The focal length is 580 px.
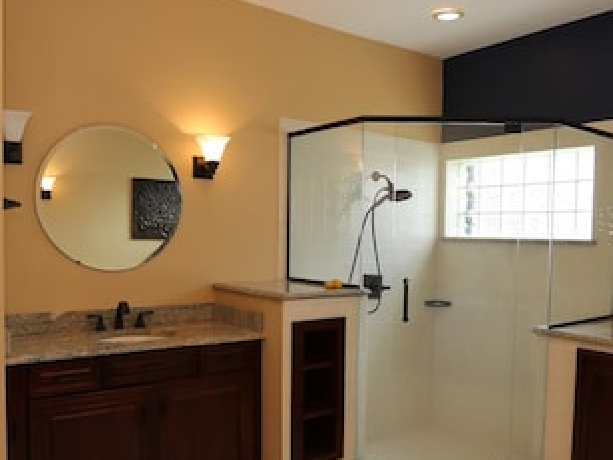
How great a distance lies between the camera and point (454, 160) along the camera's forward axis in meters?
3.67

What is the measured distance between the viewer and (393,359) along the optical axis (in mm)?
3624

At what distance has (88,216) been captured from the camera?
3.19 metres

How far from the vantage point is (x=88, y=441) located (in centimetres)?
266

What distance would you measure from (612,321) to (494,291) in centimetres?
71

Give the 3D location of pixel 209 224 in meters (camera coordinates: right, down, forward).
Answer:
(-0.57, -0.03, 3.58)

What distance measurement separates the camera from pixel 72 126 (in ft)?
10.4

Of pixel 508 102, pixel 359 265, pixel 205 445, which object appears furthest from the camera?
pixel 508 102

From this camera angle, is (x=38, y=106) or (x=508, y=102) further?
(x=508, y=102)

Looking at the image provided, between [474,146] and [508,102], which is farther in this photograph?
[508,102]

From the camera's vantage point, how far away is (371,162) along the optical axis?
11.8 ft

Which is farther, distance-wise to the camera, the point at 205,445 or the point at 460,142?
the point at 460,142

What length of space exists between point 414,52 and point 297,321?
253 centimetres

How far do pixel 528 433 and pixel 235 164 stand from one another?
2366mm

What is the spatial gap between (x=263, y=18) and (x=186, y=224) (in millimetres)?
1404

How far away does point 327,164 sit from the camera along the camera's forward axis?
3.76 m

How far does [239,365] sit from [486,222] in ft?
5.90

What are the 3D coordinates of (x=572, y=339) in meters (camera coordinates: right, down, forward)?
(1.42, 0.58, 2.99)

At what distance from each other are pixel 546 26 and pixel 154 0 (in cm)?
253

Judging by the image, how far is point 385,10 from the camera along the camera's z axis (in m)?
3.79

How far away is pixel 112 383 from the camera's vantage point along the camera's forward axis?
2717 millimetres

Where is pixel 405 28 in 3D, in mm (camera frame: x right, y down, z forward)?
(691, -1375, 4105)

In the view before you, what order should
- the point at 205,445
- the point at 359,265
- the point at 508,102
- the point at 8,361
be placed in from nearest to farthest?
the point at 8,361
the point at 205,445
the point at 359,265
the point at 508,102
